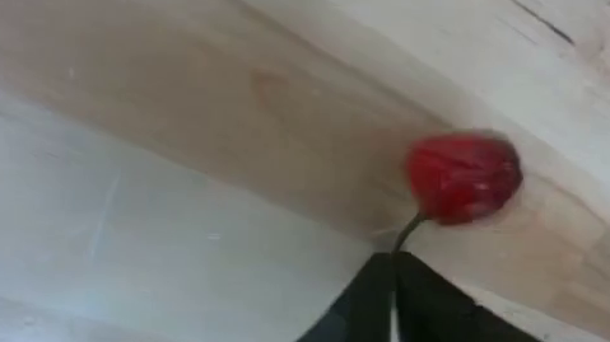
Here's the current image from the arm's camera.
how wide the red cherry located at (464, 177) is? Answer in centimeters. Roughly is fine. Don't use digits.
three centimetres
I'd like the distance from the camera to the red cherry located at (464, 177). Answer in centimeters. Roughly is fine. Don't use digits.
ten centimetres
